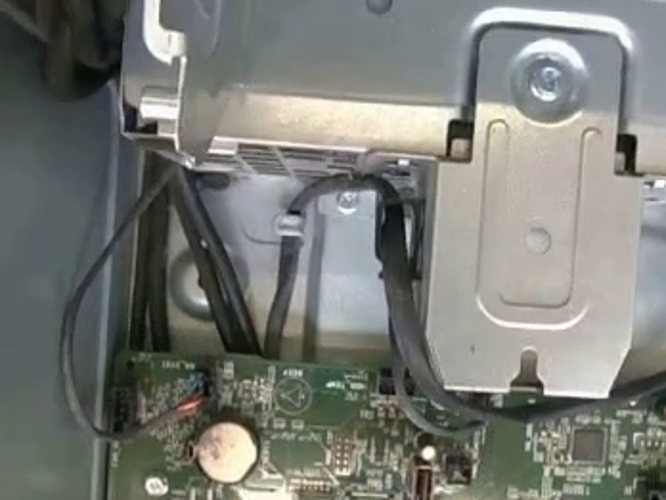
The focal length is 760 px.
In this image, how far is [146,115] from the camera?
0.170m

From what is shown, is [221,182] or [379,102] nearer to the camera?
[379,102]

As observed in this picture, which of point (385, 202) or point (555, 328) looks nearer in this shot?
point (555, 328)

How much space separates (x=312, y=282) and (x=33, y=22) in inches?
4.97

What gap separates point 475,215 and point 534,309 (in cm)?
2.6

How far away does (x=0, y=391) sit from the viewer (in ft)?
0.595

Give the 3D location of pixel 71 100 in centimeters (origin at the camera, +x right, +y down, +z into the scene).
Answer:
(-6.7, -3.8, 20.1)

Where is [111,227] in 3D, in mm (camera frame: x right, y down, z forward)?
(-70, -7, 248)

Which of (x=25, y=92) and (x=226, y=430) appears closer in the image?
(x=25, y=92)

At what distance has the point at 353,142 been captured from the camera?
0.175 meters

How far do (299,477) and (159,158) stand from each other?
116mm

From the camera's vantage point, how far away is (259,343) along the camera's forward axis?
270 millimetres

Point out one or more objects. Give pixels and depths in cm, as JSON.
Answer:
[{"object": "coin battery", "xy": [226, 451], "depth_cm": 25.1}]

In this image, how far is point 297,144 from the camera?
17.5cm

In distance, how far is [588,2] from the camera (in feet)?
0.565

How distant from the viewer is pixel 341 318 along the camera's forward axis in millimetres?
271

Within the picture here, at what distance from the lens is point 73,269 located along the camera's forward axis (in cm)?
22.1

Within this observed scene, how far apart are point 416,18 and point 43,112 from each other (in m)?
0.096
